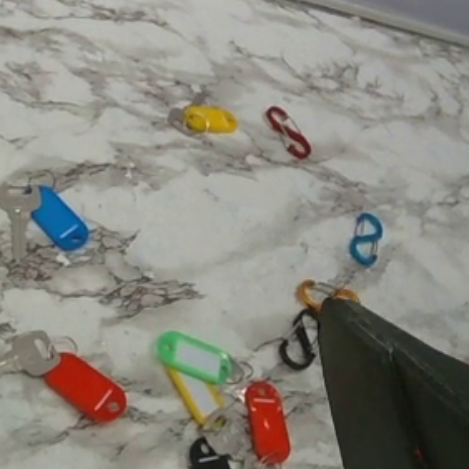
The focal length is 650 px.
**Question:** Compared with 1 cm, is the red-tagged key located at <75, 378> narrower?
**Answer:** no

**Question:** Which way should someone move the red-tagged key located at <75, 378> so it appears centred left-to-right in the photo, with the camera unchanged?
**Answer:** right

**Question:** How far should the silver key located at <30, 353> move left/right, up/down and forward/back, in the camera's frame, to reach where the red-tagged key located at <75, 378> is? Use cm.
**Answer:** 2.4 cm to the right, 1.3 cm down, 0.2 cm back

